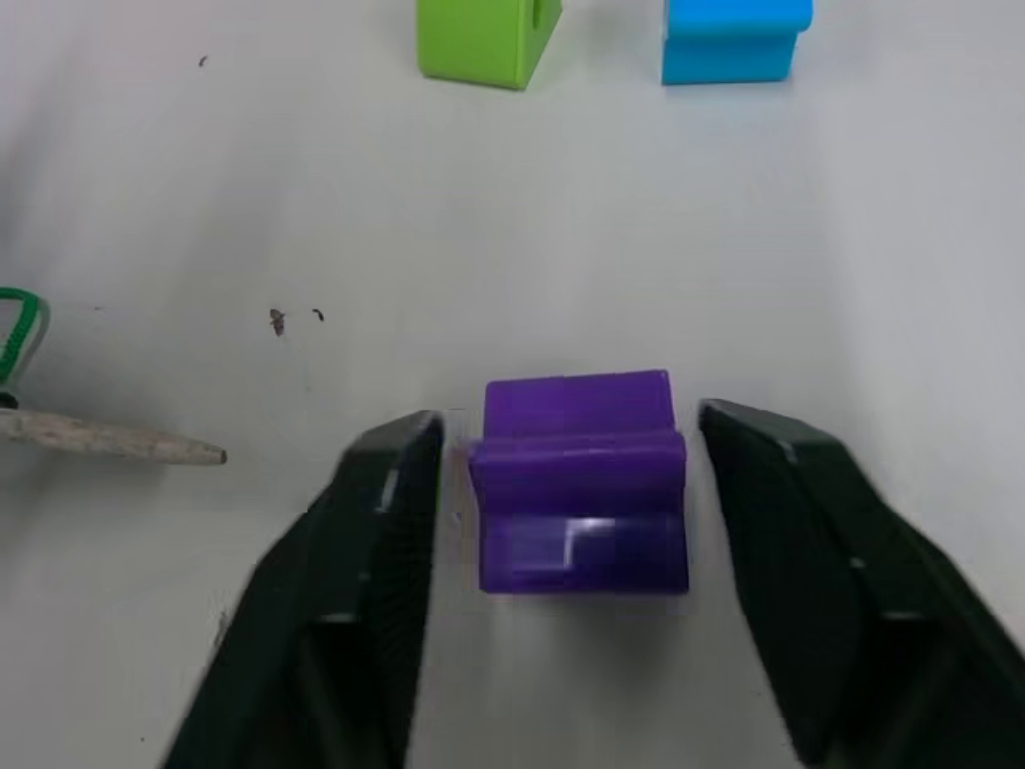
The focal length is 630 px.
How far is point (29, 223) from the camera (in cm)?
16.6
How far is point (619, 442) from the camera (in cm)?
8.9
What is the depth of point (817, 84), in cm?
14.3
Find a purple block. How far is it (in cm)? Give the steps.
Pixel: (578, 479)
Opposite edges: (576, 376), (579, 591)
Size in the image = √((579 - 576)² + (591 - 376)²) = 215 px
True size ≈ 3.4 cm
Depth = focal length × true size / size in the image = 630 × 3.4 / 215 = 10.0 cm
